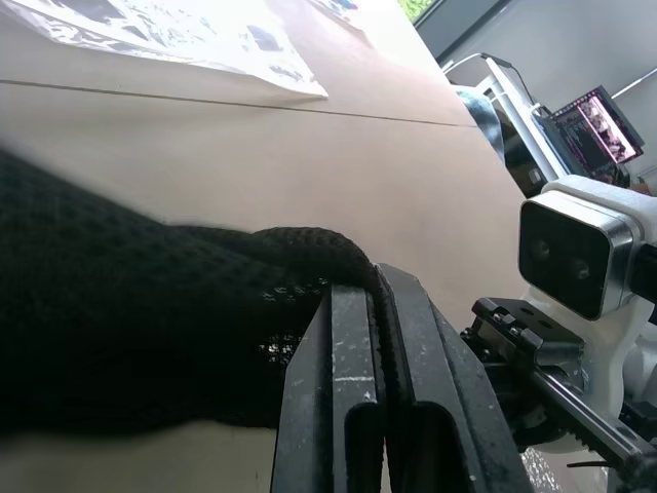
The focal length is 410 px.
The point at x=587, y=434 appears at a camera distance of 12.4 centimetres.
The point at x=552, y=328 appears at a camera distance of 15.9 centimetres.
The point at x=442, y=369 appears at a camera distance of 6.4 centimetres.
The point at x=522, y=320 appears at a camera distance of 15.9 centimetres.
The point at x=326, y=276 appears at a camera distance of 8.9 centimetres.
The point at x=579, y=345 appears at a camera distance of 15.4 centimetres.
